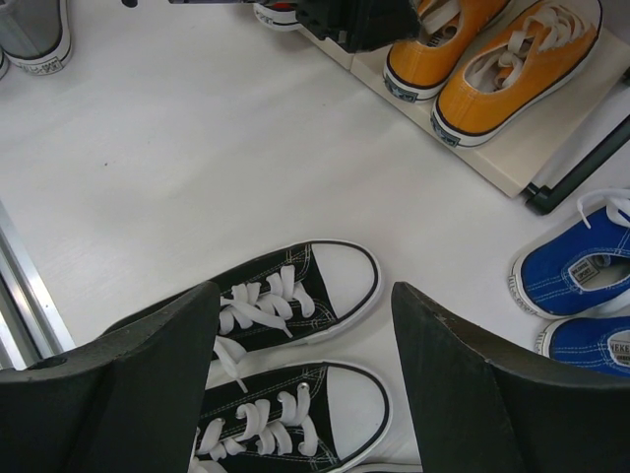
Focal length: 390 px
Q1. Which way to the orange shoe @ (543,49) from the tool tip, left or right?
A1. right

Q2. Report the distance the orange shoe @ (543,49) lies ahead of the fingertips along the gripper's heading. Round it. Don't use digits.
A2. eleven inches

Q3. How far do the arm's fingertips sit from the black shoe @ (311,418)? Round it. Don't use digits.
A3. seven inches

